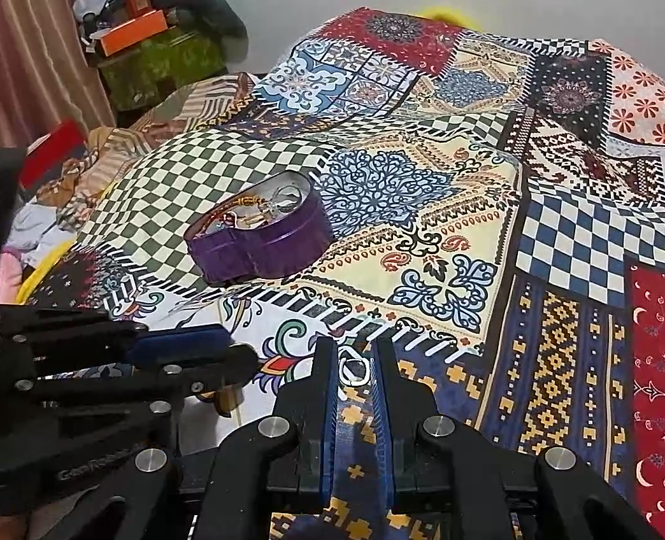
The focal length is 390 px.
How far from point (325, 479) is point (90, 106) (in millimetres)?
2005

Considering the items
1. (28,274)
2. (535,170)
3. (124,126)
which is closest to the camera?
(535,170)

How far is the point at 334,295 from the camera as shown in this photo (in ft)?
0.689

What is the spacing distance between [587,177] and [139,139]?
1.011 meters

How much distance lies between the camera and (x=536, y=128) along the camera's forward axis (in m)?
0.382

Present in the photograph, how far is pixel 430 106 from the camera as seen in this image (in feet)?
1.727

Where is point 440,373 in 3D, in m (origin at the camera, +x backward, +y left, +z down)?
(-0.173, -0.049, 0.048)

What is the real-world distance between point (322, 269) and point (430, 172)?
152 millimetres

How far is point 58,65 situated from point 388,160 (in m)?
1.843

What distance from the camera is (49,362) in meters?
0.141

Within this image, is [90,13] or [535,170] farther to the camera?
[90,13]

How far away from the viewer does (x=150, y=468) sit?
6.5 centimetres

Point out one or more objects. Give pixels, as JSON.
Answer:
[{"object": "small silver ring", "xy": [355, 369]}]

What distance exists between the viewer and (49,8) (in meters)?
1.149

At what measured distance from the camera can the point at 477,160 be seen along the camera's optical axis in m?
0.311

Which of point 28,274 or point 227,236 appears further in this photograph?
point 28,274

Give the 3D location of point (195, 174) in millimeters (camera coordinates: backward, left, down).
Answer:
(-360, 134, -92)

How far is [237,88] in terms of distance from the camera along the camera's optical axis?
1007 mm
